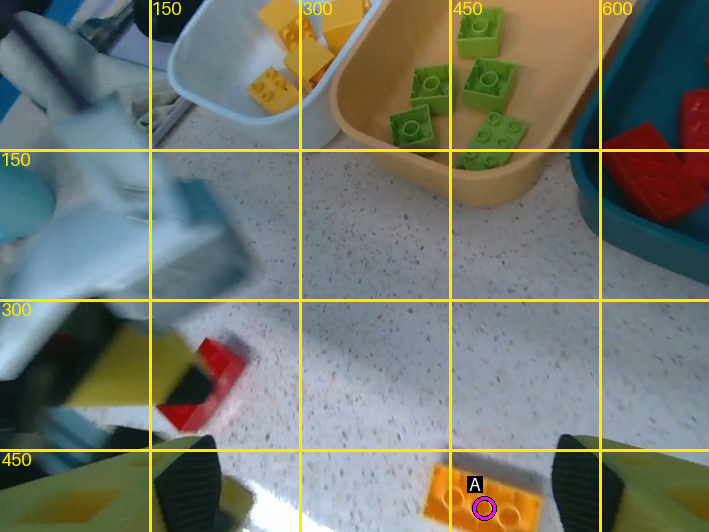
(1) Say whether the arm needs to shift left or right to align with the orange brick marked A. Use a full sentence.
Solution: The orange brick marked A lies to the gripper's right.
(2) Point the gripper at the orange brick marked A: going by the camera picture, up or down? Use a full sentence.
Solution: In image space, the end effector points at the orange brick marked A after moving down.
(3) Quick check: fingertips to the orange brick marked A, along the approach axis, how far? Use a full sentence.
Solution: The orange brick marked A lies ahead of the gripper tips, along the gripper axis, by 11.1cm.
